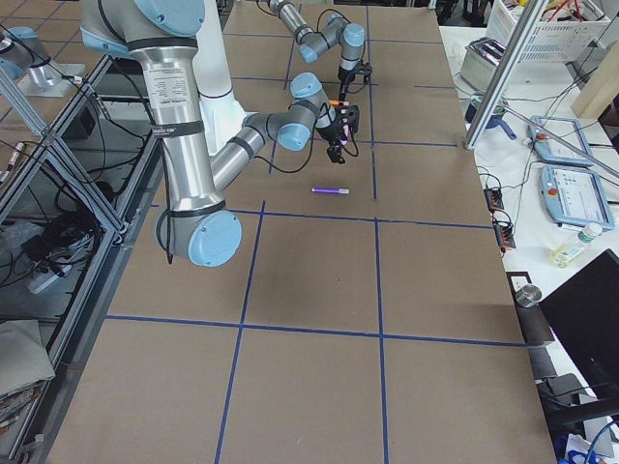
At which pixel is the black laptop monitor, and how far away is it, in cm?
(582, 312), 85.6 cm
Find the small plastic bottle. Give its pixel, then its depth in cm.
(562, 255), 121.1 cm
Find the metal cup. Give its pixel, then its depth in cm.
(527, 295), 109.4 cm
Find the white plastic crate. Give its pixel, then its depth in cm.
(567, 31), 185.6 cm
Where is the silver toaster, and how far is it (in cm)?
(481, 58), 173.9 cm
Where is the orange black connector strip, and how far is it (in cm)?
(504, 231), 128.8 cm
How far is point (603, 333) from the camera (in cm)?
80.8
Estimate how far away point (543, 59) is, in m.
1.976
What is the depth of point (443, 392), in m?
0.924
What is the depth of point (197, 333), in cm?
100.9
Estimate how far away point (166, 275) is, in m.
1.116
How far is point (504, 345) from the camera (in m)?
0.990
